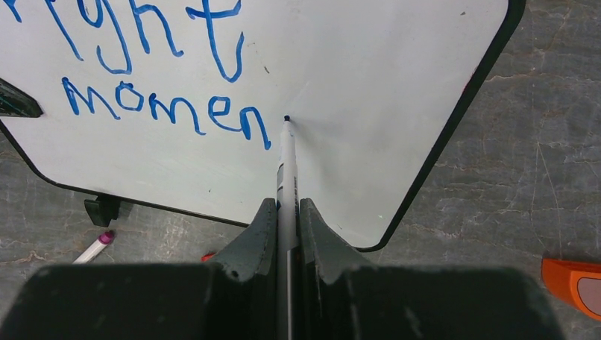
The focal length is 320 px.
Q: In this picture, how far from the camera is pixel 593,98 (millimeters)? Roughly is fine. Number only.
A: 286
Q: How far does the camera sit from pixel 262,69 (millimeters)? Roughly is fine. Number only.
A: 161
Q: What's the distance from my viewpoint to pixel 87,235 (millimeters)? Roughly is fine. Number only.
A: 298
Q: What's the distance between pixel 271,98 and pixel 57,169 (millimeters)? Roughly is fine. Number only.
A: 206
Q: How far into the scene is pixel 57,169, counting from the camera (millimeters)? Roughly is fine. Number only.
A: 258
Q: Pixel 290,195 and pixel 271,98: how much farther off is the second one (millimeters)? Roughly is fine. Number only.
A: 35
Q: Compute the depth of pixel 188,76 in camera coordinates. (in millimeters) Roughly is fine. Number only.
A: 172
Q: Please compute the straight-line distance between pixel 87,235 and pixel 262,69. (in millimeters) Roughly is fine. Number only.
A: 254
